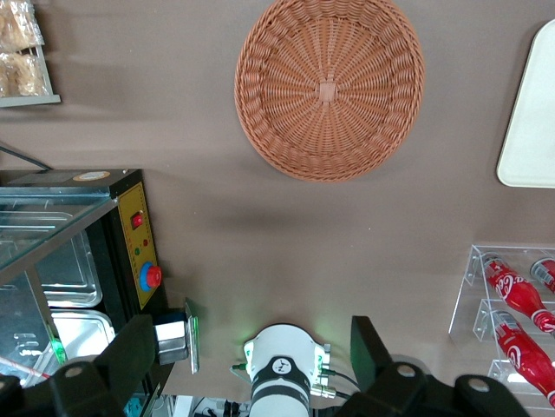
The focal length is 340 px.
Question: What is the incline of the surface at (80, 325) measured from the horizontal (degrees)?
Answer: approx. 2 deg

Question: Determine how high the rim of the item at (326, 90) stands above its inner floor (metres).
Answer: approx. 0.045 m

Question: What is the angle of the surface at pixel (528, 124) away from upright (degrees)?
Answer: approx. 89 deg

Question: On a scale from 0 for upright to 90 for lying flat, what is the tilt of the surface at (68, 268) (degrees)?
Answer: approx. 89 deg

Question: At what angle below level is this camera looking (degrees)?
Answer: approx. 68 deg

